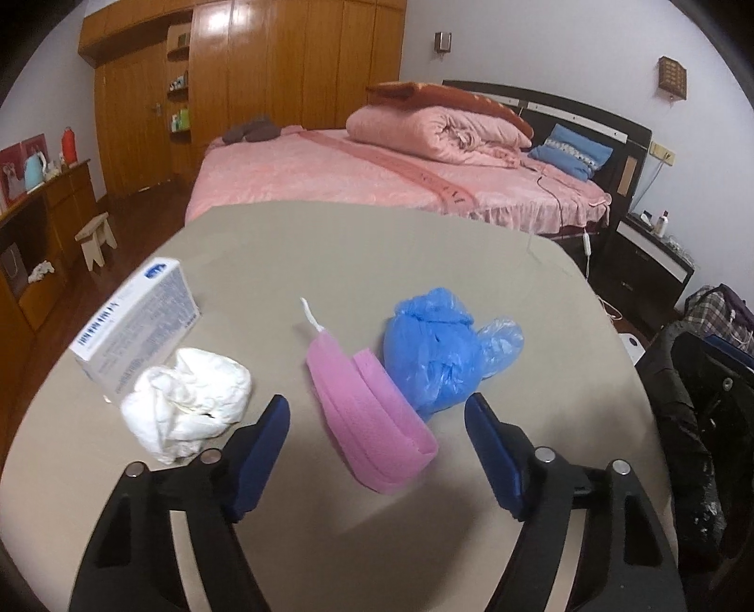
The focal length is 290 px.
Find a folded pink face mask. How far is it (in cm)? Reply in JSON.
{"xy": [372, 424], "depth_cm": 13.2}
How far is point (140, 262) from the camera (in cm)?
122.6
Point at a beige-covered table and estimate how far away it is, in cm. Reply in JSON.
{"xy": [377, 245], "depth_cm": 30.4}
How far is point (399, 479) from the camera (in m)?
0.124
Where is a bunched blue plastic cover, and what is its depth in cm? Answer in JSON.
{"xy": [434, 349], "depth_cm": 15.6}
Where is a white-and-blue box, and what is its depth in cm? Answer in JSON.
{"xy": [137, 325], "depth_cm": 14.0}
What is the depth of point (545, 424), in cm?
15.9
